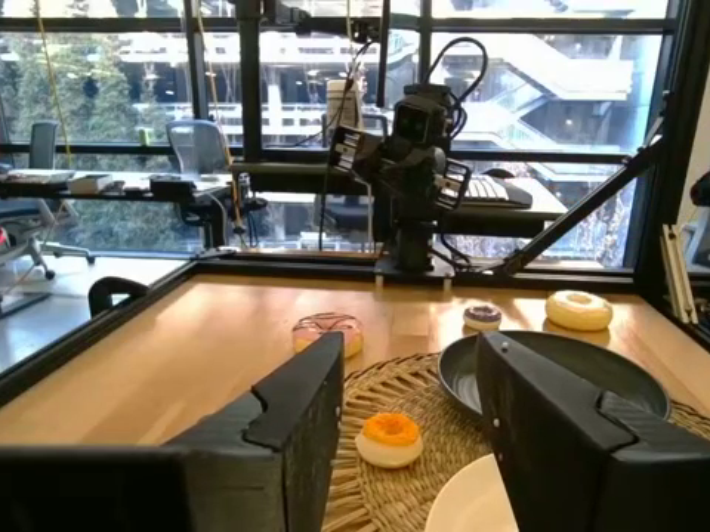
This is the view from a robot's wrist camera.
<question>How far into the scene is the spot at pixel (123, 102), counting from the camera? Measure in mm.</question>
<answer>3370 millimeters</answer>
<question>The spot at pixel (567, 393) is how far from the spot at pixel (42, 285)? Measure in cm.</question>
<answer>417.6 centimeters</answer>
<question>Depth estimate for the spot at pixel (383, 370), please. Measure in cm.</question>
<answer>50.0 centimeters</answer>
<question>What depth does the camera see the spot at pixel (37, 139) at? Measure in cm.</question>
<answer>347.8 centimeters</answer>
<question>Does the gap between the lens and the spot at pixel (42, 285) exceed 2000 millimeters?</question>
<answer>yes</answer>
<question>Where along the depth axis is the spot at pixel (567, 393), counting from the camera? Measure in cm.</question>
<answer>7.3 centimeters</answer>
